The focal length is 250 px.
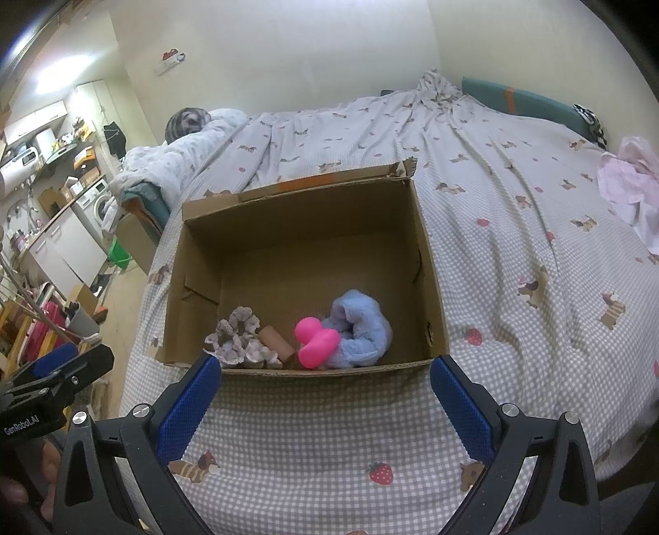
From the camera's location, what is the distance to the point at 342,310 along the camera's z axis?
0.262 metres

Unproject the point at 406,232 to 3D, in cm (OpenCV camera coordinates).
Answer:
(9.9, -6.7, 30.5)

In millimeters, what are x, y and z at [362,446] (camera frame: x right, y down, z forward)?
(34, 156, 208)

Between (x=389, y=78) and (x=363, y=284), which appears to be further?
(x=389, y=78)

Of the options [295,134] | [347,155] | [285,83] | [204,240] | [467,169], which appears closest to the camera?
[204,240]

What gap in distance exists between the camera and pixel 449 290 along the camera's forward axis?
298mm

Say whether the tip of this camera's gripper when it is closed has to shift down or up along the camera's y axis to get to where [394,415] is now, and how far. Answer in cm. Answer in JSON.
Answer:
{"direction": "down", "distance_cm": 8.8}

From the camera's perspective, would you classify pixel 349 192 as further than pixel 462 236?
No

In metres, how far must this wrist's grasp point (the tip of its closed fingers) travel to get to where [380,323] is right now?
0.132

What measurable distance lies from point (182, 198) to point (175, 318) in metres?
0.500

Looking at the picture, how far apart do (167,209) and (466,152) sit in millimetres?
858

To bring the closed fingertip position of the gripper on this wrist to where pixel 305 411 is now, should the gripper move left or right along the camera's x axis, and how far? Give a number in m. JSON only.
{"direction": "left", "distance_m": 0.024}

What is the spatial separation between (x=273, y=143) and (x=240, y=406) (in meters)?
0.946

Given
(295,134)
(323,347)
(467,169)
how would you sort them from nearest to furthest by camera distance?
(323,347) < (467,169) < (295,134)

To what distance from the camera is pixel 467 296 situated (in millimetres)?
293

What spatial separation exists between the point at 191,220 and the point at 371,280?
0.801ft

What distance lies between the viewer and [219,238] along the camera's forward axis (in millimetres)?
329

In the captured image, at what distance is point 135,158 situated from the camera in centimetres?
58.5

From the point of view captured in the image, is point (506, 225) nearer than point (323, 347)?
No

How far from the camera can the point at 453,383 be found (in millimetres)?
83

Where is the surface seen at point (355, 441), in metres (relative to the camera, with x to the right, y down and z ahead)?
(0.027, 0.153, 0.213)

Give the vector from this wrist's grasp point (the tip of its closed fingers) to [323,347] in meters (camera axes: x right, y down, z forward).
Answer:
(-0.005, 0.019, 0.092)

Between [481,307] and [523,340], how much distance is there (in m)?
0.075

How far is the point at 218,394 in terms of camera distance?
26.5cm

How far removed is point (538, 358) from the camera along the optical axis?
0.622 ft

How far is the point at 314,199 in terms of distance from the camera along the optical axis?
0.270 metres

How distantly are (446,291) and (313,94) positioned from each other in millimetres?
1610
